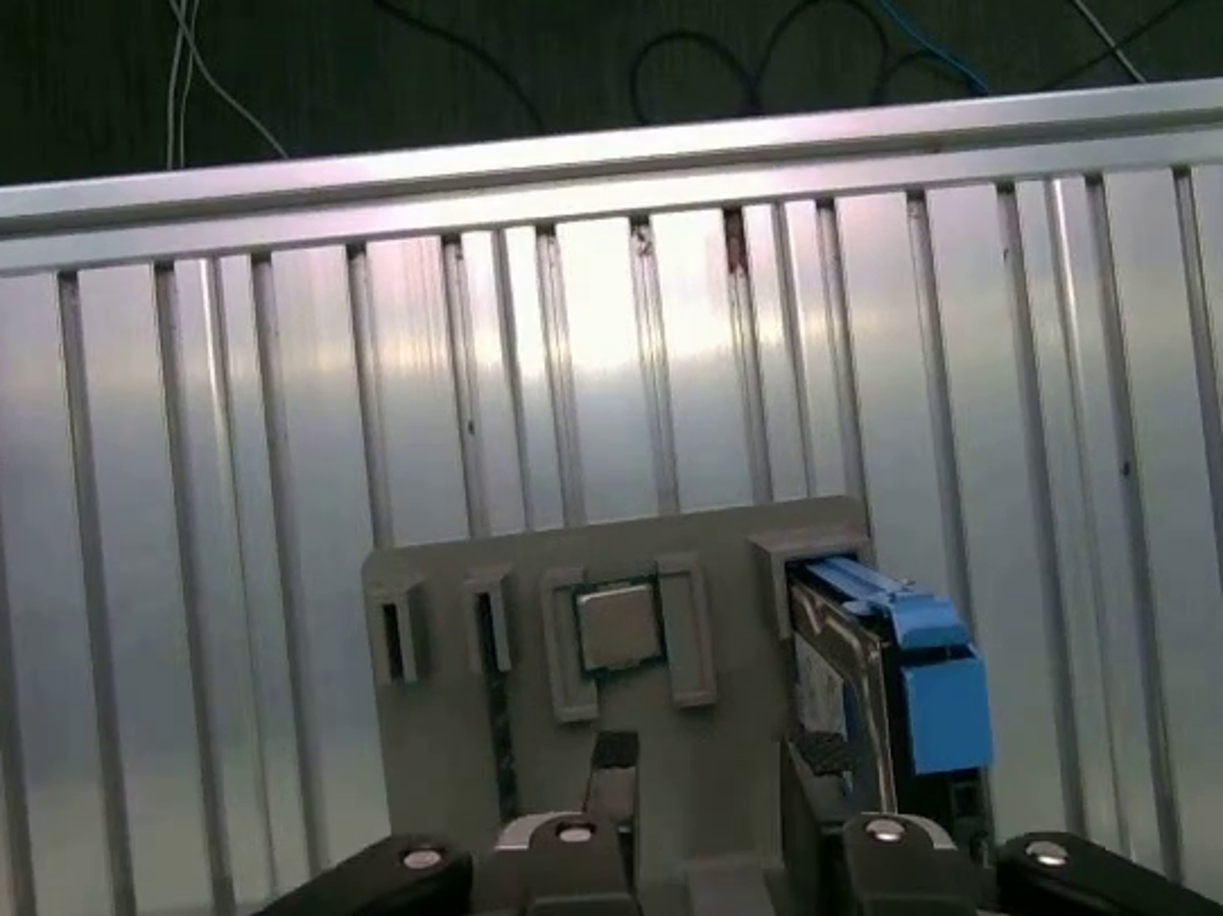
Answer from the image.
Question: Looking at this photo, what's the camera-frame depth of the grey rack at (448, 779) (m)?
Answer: Its depth is about 0.362 meters.

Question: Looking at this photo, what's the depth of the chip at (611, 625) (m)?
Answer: Its depth is about 0.357 meters.

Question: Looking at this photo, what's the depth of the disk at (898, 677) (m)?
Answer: Its depth is about 0.222 meters.

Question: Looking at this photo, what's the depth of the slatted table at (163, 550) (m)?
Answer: Its depth is about 0.370 meters.

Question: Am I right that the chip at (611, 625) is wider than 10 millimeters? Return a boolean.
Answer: True

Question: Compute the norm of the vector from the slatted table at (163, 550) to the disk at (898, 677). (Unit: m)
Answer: Just about 0.303 meters.

